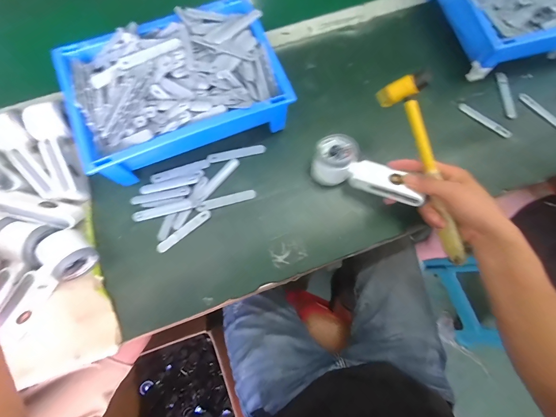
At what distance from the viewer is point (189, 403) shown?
0.887 m

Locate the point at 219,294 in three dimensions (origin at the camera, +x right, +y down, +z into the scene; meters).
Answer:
(-0.086, 0.128, 0.417)

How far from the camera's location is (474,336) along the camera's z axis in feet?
3.336

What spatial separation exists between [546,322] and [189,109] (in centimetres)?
54.7

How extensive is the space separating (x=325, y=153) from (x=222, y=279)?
9.59 inches

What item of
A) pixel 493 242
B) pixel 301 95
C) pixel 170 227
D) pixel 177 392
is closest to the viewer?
pixel 493 242

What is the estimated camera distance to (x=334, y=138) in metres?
0.431

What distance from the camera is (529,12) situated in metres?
0.485

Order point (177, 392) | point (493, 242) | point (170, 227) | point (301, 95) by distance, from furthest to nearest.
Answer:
1. point (177, 392)
2. point (301, 95)
3. point (170, 227)
4. point (493, 242)

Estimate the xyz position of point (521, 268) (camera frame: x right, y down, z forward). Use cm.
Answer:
(30.9, 7.6, 35.8)

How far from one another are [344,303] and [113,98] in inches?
27.90

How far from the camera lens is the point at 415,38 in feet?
1.765

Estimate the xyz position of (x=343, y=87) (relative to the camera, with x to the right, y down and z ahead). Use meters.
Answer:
(0.120, -0.222, 0.517)

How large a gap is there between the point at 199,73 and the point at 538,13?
0.579 m

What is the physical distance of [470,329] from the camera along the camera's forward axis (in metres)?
1.023

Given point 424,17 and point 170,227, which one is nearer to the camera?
point 170,227

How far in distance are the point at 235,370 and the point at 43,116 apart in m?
0.560

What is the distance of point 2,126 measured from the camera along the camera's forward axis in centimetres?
42.9

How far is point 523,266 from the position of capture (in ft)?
1.170

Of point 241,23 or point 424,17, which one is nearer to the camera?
point 241,23

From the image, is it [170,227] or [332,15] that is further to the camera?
[332,15]

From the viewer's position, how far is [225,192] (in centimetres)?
45.8

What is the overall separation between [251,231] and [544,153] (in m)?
0.520
